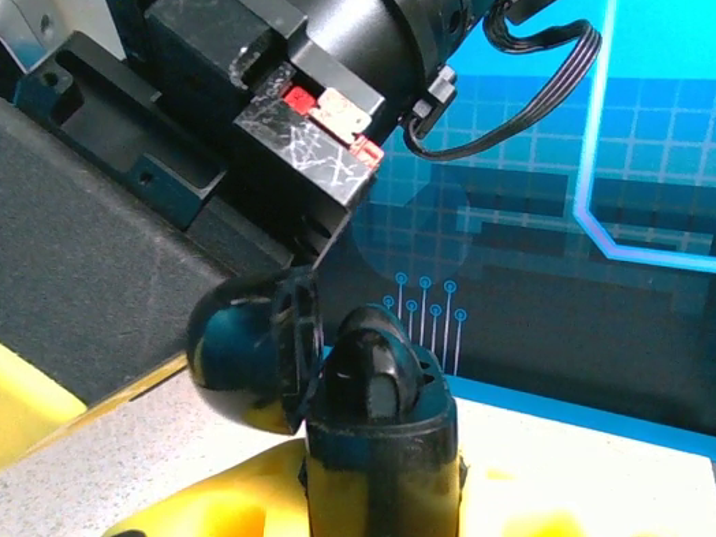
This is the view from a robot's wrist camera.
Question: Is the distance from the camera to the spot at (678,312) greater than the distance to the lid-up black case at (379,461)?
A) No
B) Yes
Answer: B

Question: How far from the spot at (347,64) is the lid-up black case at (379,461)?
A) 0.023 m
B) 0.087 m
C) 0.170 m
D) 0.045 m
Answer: B

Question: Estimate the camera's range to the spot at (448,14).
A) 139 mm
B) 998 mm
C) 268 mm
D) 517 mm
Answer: A

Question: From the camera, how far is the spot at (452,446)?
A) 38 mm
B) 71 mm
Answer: B

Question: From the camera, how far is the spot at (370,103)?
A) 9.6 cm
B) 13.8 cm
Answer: A

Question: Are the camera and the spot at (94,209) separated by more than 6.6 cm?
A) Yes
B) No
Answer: A

